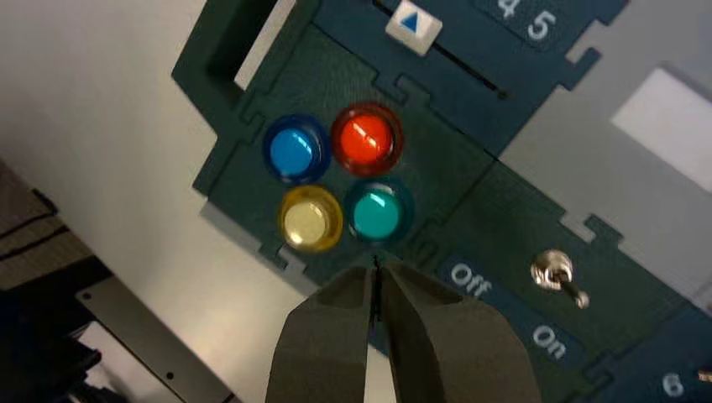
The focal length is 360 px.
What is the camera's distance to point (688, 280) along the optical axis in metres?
0.15

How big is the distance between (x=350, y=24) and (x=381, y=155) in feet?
0.19

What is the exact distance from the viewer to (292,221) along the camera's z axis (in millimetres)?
167

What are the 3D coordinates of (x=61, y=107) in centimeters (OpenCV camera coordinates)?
(-22.8, -7.6, 27.9)

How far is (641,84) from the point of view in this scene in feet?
0.45

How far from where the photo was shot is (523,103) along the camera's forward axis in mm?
145

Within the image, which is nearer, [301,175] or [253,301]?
[301,175]

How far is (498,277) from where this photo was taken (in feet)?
0.53

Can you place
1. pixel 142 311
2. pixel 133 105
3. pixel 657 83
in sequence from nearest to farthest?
pixel 657 83 < pixel 133 105 < pixel 142 311

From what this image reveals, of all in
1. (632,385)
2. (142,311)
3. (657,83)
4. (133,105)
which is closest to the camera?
(657,83)

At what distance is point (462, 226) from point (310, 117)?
0.277ft

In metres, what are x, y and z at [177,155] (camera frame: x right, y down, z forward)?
(-0.130, -0.036, 0.266)

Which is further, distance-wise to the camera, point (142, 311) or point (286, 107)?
point (142, 311)

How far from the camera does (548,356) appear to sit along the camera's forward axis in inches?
6.45

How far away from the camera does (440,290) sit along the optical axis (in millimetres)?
95

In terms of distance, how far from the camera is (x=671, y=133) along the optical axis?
0.452ft

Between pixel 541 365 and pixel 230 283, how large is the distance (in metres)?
0.22

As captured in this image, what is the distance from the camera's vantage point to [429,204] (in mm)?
161

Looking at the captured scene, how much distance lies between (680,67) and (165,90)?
0.29m

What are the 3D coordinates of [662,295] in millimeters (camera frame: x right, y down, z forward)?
(131, 39, 149)

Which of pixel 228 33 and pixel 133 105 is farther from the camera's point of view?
pixel 133 105

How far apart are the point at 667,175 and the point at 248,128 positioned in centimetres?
17.9

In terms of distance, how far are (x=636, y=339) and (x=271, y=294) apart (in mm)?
222
